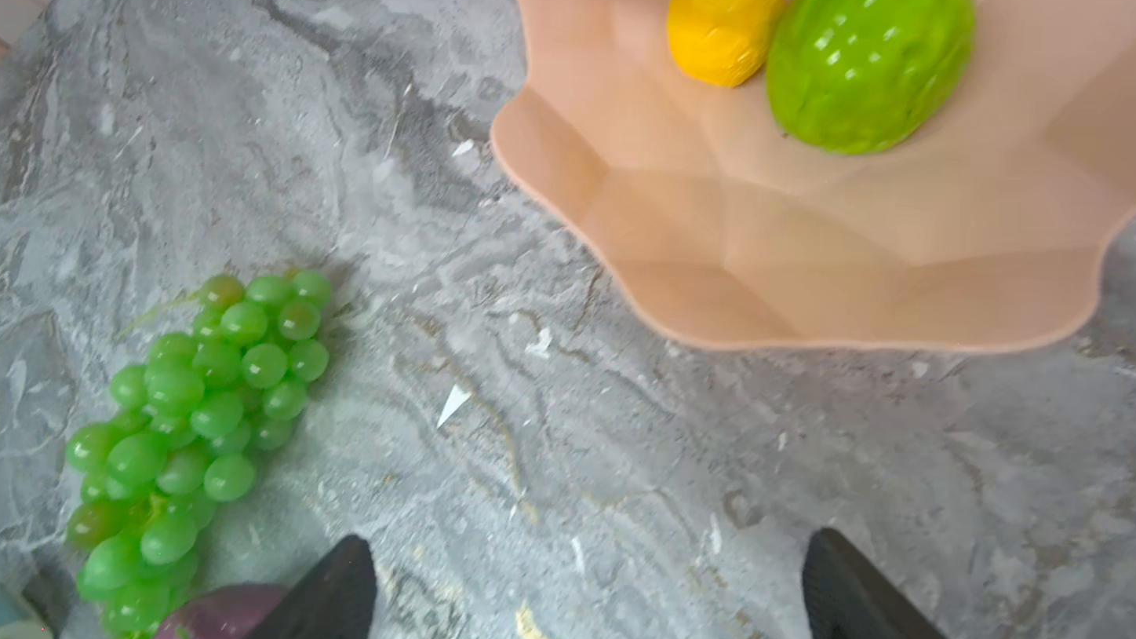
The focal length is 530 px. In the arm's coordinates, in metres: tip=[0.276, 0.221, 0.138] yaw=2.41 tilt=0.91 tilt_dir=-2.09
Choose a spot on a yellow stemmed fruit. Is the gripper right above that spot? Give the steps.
Yellow stemmed fruit: at (723, 20)
Going straight down, the gripper lands at: (662, 530)
Error right in the image ≈ 0.045 m
Error up in the image ≈ 0.180 m
Image right, in the arm's axes = (cos(yaw), sin(yaw)) = (cos(2.41), sin(2.41)) = (-0.744, 0.668)
Image up, in the arm's axes = (-sin(yaw), cos(yaw)) = (-0.668, -0.744)
Move = error right · image right + error up · image up = 0.045 · (-0.744, 0.668) + 0.180 · (-0.668, -0.744) = (-0.154, -0.104) m
Goal = tip + move = (0.276, 0.221) + (-0.154, -0.104) = (0.122, 0.117) m
Length of the move = √((-0.154)² + (-0.104)²) = 0.186 m
Lined up (within 0.02 m)? 0.186 ≥ 0.02, so no
